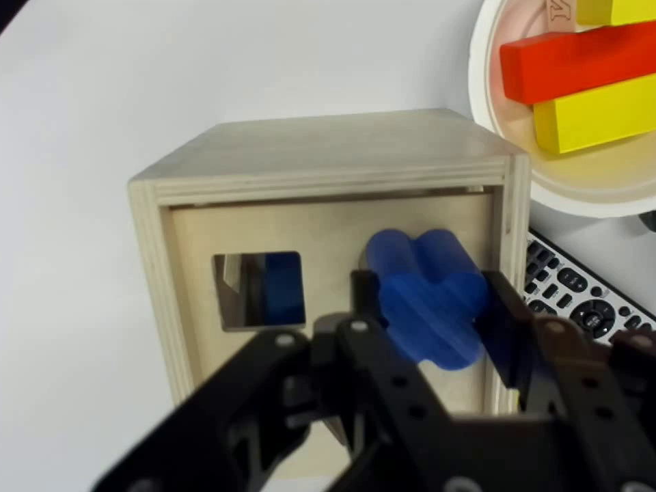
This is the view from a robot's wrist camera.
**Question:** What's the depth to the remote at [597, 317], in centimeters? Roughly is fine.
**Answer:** 32 cm

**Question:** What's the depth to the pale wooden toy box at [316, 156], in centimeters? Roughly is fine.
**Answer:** 19 cm

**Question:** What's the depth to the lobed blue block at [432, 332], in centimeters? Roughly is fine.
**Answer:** 16 cm

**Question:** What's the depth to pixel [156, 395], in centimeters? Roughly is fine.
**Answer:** 38 cm

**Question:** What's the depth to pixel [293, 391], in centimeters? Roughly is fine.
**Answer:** 11 cm

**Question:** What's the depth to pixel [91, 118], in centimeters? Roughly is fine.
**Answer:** 30 cm

